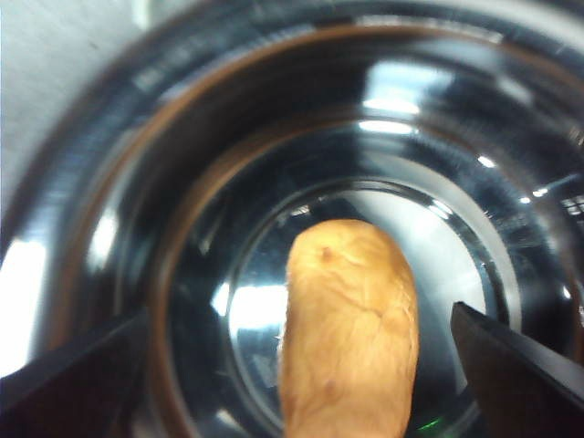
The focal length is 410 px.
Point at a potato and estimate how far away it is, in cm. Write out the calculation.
Position in the image: (349, 333)
Edges: (283, 328), (418, 328)
Apparent size = 418 - 283 = 135 px
Actual size: about 4.7 cm
Distance from the camera = focal length * actual size / apparent size = 410 * 4.7 / 135 = 14.3 cm
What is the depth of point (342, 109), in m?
0.17
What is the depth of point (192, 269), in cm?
18.7
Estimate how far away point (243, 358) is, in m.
0.20
